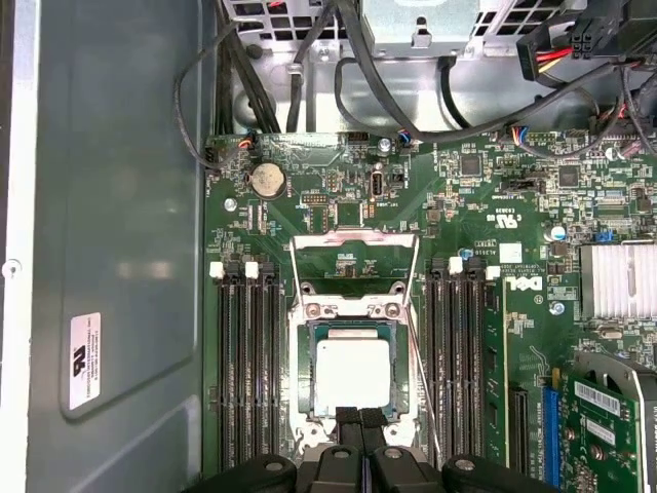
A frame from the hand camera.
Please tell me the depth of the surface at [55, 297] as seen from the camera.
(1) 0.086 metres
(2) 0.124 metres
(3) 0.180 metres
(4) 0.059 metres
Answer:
2
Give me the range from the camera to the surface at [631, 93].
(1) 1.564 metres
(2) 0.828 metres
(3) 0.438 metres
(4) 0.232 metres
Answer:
4
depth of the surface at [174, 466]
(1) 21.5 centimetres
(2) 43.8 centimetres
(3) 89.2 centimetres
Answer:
1
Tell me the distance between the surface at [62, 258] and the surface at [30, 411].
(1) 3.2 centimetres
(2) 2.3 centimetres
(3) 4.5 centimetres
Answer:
3
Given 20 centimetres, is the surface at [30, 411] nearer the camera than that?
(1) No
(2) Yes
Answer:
2
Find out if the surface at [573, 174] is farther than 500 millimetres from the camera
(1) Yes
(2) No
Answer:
2
